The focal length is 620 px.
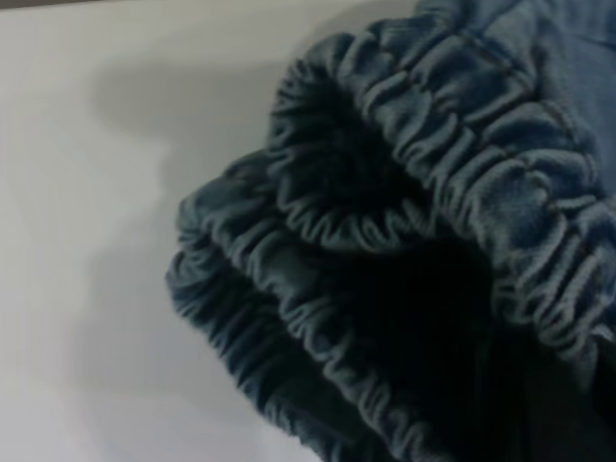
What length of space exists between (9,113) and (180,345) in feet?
0.389

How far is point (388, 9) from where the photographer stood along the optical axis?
0.281 metres

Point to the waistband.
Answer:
(462,189)

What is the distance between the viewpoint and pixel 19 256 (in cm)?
26.2

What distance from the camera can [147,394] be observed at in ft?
0.898

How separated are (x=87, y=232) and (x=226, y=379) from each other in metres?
0.088

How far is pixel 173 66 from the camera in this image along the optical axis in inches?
10.53

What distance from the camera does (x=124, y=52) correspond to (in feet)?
0.866

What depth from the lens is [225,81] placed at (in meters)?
0.271

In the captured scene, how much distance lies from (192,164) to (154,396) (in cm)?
10.2

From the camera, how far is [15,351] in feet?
0.866

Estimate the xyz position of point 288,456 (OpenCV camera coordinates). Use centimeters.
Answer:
(-0.9, 10.3, 28.7)

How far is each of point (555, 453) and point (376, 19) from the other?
23.4 cm

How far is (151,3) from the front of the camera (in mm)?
266

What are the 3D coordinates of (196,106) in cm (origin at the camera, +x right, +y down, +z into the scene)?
(-4.8, -5.4, 27.0)
